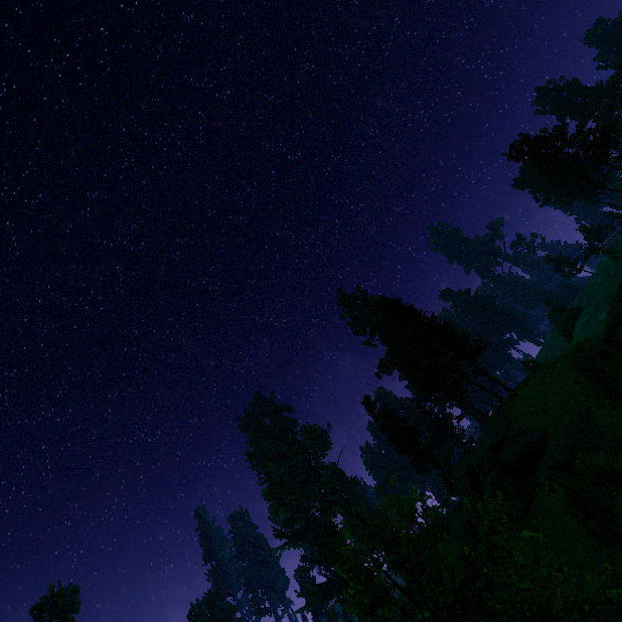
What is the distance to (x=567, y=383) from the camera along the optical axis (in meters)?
21.6

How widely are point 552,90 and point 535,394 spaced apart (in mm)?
87137

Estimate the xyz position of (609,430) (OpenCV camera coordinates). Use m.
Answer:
(16.69, 6.71, 18.03)

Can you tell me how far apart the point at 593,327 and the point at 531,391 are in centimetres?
4033

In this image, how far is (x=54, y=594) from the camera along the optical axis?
68547 millimetres

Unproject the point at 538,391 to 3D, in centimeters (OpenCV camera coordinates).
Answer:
(1649, 584, 2335)

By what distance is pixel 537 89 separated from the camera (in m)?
77.6

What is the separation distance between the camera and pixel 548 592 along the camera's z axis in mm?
19366

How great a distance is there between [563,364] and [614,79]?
81.5 metres

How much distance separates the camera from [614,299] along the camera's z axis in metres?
20.2

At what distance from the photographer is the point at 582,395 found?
20290mm

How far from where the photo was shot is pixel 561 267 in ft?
243

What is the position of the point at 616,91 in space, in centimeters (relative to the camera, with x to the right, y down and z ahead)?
(6099, -4390, 6490)

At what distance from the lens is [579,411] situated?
19.9 m

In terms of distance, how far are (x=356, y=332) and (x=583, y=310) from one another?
41.9 m

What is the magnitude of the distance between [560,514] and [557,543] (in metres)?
1.74

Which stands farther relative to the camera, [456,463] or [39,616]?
[39,616]

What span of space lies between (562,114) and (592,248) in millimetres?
31773

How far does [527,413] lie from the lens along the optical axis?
2327 centimetres
